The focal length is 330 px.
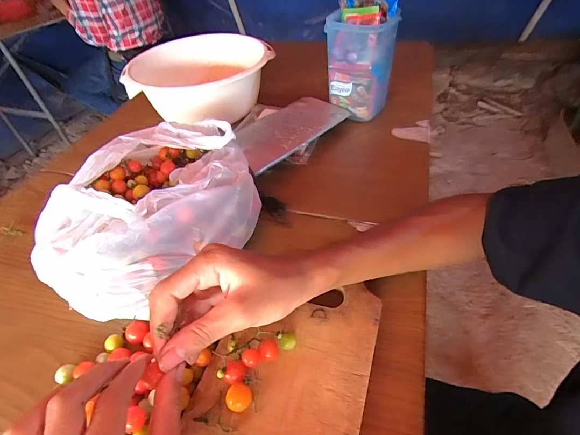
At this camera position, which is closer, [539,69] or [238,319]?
[238,319]

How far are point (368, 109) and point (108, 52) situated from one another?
4.729ft

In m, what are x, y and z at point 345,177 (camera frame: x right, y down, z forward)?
(0.080, -0.058, 0.472)

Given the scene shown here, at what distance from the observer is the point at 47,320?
0.348 meters

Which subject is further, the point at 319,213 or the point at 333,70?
the point at 333,70

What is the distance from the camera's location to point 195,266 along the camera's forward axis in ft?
0.770

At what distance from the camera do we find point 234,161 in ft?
1.261

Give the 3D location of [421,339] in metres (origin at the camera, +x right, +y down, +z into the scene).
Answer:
(0.123, 0.115, 0.306)

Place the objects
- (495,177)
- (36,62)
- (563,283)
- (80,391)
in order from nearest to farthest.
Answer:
(80,391) < (563,283) < (495,177) < (36,62)

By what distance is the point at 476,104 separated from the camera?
204.7cm

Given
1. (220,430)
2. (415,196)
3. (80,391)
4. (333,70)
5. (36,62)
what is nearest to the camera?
(80,391)

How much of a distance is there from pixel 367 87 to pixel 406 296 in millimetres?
343

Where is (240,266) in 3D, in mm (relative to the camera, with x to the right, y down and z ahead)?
(-37, 36, 242)

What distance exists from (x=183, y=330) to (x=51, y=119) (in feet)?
6.177

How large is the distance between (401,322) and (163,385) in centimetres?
21.8

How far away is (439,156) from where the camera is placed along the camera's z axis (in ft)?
5.662

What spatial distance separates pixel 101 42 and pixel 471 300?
71.78 inches

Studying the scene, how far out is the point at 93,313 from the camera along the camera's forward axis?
0.331 metres

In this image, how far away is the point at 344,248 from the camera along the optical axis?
29.0 cm

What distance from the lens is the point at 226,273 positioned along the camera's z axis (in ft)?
0.788

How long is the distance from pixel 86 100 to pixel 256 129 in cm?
168.1

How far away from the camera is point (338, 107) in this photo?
1.825 feet

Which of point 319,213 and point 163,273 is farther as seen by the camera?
point 319,213
